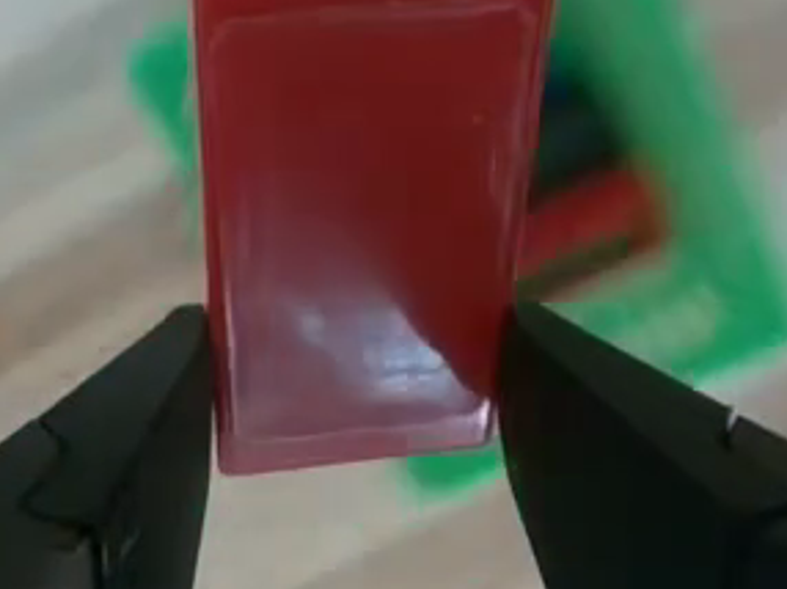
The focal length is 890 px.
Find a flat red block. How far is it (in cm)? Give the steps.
Pixel: (364, 183)
Opposite edges: (205, 205), (527, 193)
Size in the image = √((527 − 205)² + (205 − 193)²) = 322 px
Real size ≈ 3.4 cm
Distance from the camera = focal length × real size ÷ size in the image = 890 × 3.4 ÷ 322 = 9.4 cm
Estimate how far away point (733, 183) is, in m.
0.227
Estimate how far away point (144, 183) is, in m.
0.281
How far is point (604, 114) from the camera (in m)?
0.252
